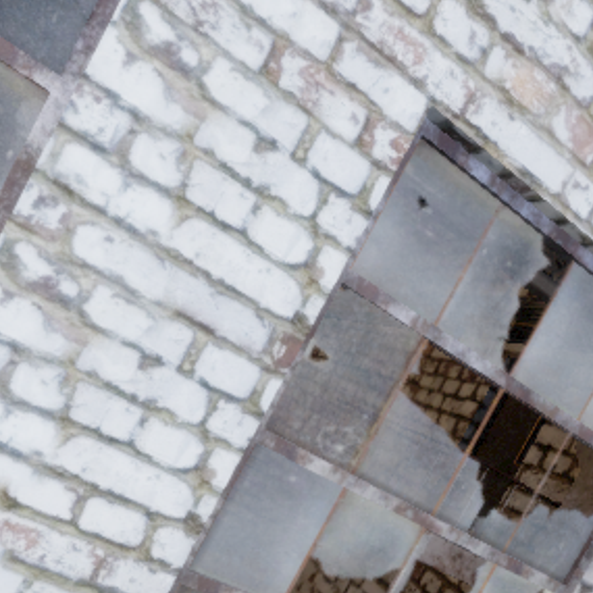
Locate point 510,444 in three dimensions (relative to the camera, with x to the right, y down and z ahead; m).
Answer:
(2.66, 1.87, 8.09)

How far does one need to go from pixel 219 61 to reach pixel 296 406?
10.3 metres

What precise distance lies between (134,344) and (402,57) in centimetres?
212

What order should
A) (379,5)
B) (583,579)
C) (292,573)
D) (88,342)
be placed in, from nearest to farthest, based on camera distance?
1. (88,342)
2. (379,5)
3. (583,579)
4. (292,573)

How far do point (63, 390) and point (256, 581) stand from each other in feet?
24.2

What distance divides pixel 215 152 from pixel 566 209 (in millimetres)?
2218

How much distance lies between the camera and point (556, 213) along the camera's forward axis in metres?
4.37

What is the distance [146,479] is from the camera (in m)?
3.51

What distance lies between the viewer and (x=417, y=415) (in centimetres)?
938

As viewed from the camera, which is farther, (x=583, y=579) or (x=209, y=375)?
(x=583, y=579)

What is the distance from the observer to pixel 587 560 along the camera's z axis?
471 centimetres

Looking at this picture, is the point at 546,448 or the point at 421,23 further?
the point at 546,448

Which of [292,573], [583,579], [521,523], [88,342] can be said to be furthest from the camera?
[292,573]

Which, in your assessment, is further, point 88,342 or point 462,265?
point 462,265

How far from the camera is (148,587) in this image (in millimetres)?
3512

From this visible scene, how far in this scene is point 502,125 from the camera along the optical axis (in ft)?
13.7

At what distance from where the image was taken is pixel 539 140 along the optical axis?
4267 millimetres

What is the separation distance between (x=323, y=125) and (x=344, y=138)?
13cm

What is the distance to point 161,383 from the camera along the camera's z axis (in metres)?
3.54

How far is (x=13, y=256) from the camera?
331 cm

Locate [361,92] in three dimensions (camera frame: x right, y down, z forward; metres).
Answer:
(0.34, -1.03, 3.89)

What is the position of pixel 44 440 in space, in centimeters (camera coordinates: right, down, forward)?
(-130, 75, 334)

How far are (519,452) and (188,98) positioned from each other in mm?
6217
